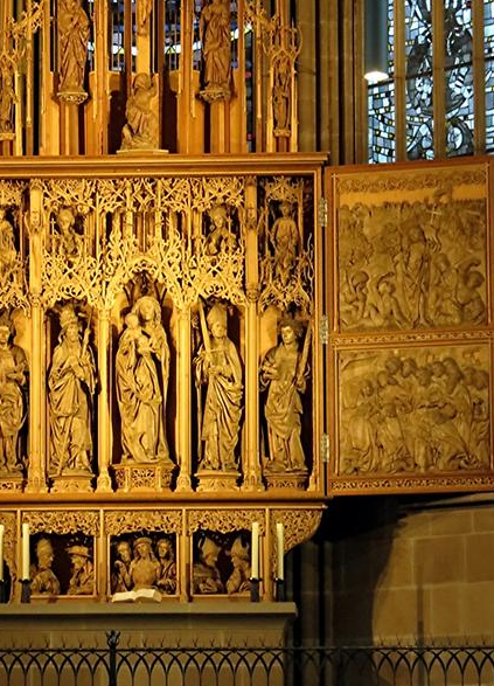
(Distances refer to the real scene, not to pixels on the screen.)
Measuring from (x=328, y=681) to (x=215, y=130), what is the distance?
17.5 feet

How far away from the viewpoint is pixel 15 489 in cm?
1755

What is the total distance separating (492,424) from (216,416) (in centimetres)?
233

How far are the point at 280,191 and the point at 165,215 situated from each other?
1027 mm

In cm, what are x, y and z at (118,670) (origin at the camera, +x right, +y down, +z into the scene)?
(-105, 266, 1695)

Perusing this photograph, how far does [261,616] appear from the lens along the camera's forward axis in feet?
55.6

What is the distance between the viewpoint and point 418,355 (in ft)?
58.4

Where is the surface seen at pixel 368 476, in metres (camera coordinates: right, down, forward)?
(1.03, 1.13, 17.61)

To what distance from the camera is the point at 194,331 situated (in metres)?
18.0

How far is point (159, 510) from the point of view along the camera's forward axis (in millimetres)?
17526

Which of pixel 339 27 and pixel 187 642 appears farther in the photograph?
pixel 339 27

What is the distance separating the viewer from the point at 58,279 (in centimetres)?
1785

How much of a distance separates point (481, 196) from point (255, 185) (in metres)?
1.95

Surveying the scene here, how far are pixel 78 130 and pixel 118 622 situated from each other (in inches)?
173

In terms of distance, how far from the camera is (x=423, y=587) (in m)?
18.8

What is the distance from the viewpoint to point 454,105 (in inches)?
773

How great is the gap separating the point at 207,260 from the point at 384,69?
2.49 m

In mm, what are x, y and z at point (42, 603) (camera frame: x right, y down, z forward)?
(-1694, 2158, 17214)

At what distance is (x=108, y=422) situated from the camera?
17742 millimetres
